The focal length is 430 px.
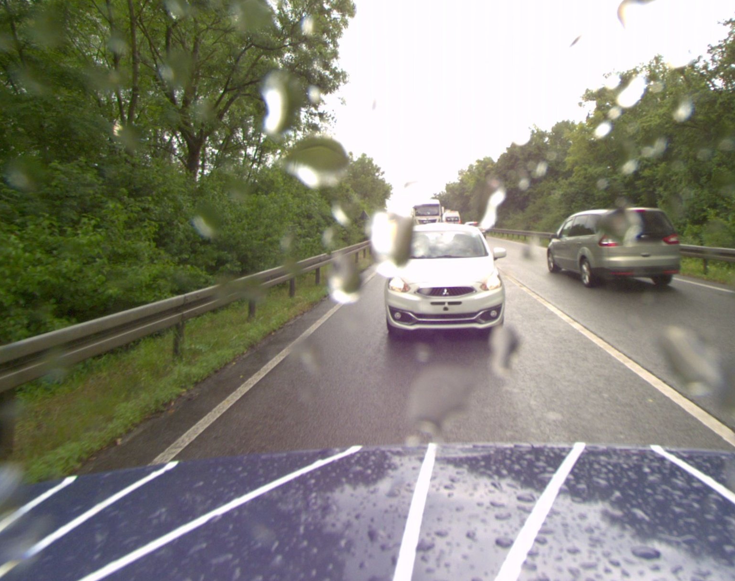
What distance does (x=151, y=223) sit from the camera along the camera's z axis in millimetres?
9067

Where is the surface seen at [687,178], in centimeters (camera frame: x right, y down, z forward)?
(1276, -432, 1508)

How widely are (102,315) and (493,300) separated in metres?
5.10

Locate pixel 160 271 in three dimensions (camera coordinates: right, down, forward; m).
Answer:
(-3.17, -0.35, 7.50)

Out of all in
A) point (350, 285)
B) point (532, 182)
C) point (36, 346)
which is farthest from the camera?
point (532, 182)

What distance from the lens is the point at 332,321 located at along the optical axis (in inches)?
305

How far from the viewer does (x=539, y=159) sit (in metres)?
44.4

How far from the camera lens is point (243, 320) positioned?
28.1ft

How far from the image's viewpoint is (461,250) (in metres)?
7.73

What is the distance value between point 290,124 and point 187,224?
6.56m

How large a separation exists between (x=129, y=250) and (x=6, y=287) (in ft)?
10.5

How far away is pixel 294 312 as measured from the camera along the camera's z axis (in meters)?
8.37

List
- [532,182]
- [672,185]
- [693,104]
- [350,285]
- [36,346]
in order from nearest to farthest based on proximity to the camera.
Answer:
[36,346] < [350,285] < [693,104] < [672,185] < [532,182]

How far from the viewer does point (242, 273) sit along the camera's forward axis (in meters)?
10.1

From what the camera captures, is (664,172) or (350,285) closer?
(350,285)

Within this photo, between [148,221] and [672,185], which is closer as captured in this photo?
[148,221]

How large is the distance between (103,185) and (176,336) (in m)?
5.74

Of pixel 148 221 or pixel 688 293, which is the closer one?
pixel 688 293

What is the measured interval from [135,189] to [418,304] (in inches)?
237

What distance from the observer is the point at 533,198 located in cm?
4032

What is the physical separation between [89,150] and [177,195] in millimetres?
2208

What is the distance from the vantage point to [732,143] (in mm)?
14212

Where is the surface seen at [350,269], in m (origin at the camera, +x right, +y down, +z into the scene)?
(-0.43, -0.74, 14.91)
